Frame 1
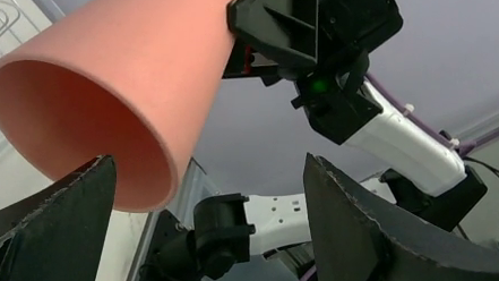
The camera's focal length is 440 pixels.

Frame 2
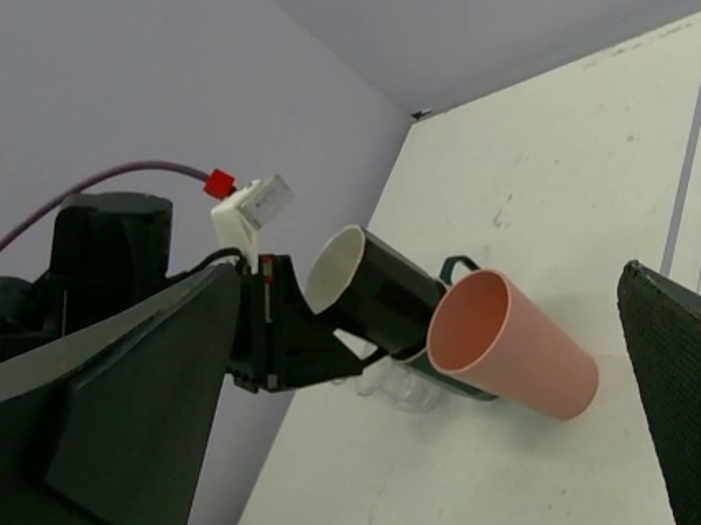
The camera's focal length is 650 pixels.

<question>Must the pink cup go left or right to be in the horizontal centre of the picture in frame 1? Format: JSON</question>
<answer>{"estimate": "right"}</answer>
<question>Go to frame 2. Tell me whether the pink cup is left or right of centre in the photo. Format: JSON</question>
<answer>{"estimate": "right"}</answer>
